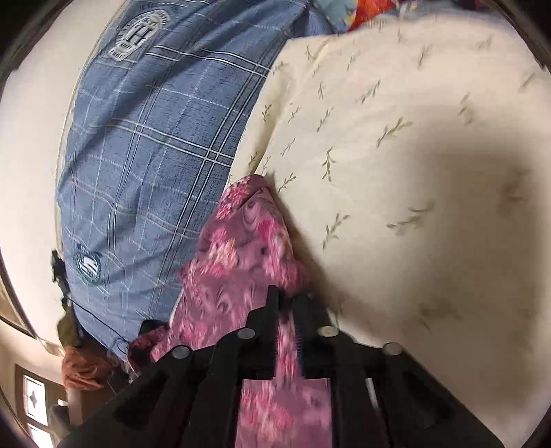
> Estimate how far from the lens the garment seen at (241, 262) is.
18.6 centimeters
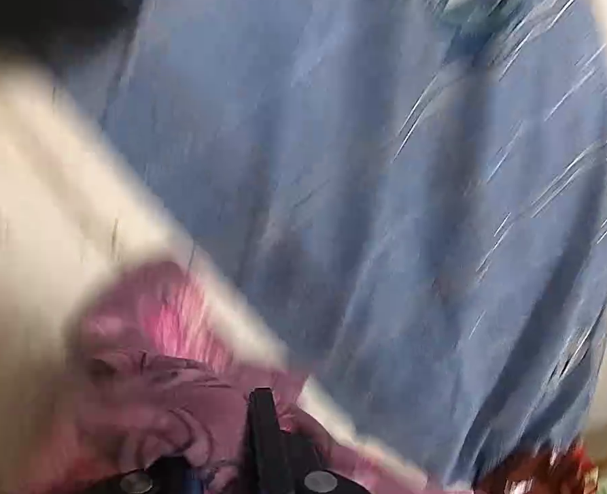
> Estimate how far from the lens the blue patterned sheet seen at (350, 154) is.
27.3 centimeters
